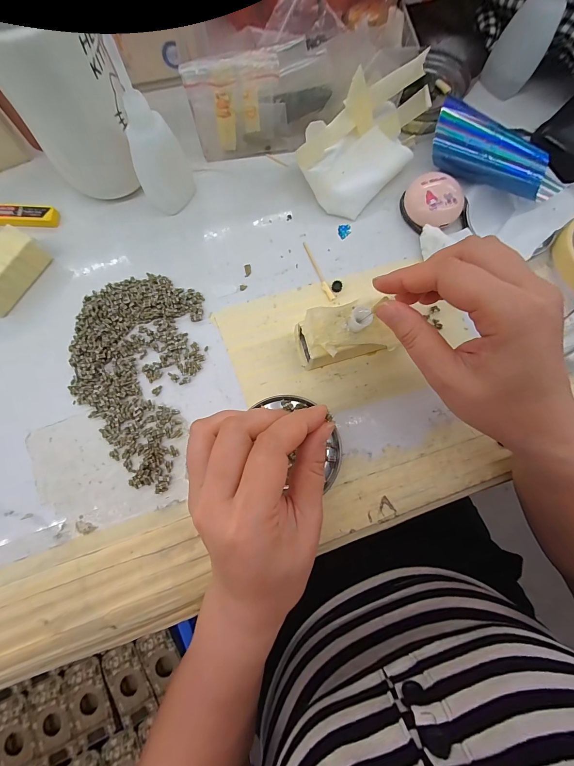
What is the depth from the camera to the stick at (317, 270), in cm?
26.8
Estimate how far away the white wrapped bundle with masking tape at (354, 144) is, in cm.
26.2
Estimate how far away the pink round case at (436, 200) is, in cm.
27.2
